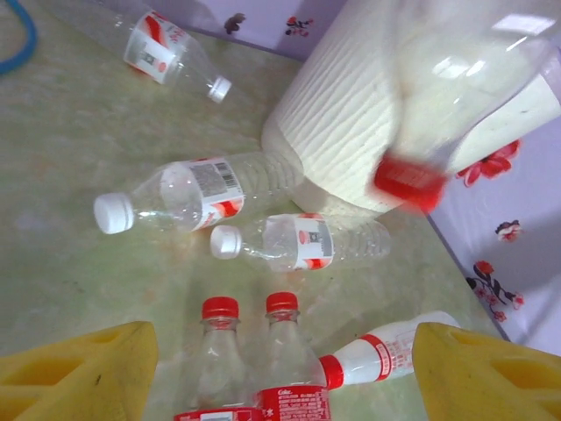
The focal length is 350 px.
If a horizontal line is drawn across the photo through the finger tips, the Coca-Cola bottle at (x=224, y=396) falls below it.
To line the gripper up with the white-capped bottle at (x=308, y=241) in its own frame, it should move 2.3 centimetres right and 12.6 centimetres down.
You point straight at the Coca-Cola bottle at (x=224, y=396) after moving 3.9 centimetres left and 14.6 centimetres down.
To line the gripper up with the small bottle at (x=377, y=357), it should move 9.3 centimetres right and 22.3 centimetres down.
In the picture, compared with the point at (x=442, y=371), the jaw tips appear higher.
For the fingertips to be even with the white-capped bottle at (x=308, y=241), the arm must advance 22.2 centimetres.
